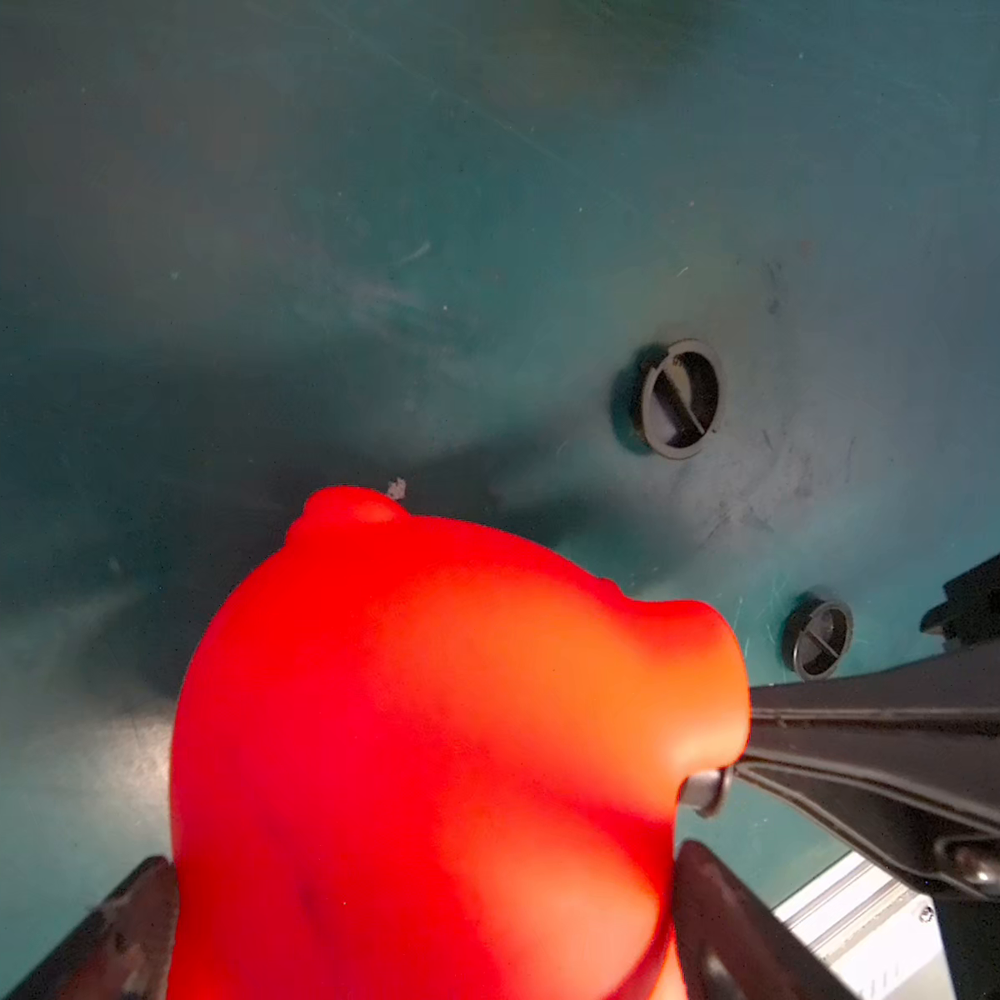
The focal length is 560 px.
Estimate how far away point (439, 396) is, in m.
0.157
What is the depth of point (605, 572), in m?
0.193
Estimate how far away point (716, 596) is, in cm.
21.6
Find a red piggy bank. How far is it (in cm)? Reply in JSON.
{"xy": [447, 720], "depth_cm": 8.4}
